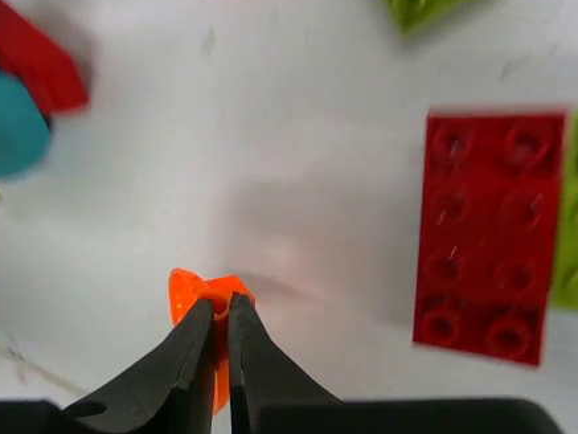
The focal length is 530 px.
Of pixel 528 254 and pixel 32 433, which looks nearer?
pixel 32 433

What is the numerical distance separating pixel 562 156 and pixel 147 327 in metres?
0.188

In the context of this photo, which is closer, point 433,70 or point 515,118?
point 515,118

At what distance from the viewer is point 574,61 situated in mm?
155

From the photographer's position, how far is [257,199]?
20.7 centimetres

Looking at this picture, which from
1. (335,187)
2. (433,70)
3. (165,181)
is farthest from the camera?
(165,181)

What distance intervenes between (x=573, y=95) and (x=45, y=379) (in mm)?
283

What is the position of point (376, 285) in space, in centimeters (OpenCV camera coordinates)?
(3.1, 2.4, 18.9)

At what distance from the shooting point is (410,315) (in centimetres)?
18.5

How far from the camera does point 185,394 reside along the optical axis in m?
0.079

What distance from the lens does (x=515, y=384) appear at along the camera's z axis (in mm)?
173

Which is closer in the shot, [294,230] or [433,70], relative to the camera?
[433,70]

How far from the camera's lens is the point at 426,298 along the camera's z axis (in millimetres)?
141

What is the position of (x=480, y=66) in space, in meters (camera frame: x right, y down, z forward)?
(0.058, -0.045, 0.166)

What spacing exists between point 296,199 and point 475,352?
0.287 feet

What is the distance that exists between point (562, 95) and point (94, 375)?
0.241 m

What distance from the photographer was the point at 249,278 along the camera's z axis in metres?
0.214

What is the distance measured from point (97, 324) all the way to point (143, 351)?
0.106 feet

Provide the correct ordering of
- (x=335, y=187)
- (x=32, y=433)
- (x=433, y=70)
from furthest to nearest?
(x=335, y=187), (x=433, y=70), (x=32, y=433)

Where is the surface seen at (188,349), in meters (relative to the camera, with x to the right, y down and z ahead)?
(-0.020, 0.026, 0.100)

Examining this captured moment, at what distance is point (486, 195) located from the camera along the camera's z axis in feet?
0.431

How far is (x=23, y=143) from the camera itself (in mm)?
241

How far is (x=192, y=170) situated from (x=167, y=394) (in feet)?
0.497
